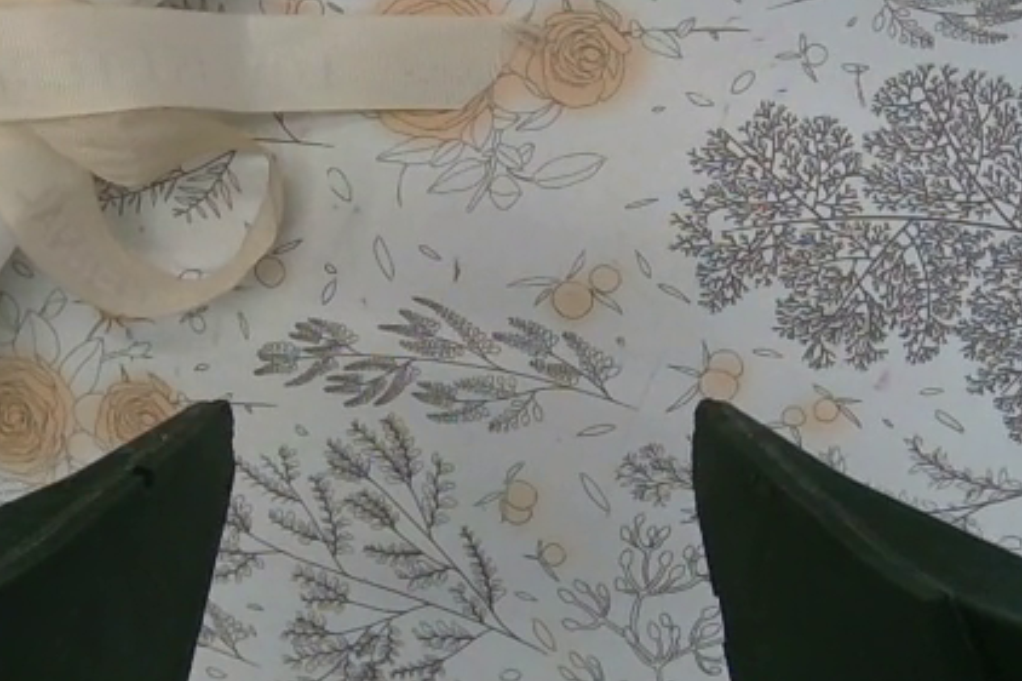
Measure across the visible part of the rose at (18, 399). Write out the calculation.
Real size: about 3.7 cm
Edge pixels: (5, 468), (27, 358)
Size in the image = sqrt((27 - 5)^2 + (468 - 358)^2) = 112 px
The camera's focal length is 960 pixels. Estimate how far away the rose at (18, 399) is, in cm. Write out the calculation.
Distance = focal length * real size / size in the image = 960 * 3.7 / 112 = 31.7 cm
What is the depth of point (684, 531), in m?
0.275
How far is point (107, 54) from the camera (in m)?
0.222
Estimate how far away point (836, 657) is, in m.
0.090
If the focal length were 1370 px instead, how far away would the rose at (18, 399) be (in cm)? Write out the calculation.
Distance = focal length * real size / size in the image = 1370 * 3.7 / 112 = 45.3 cm
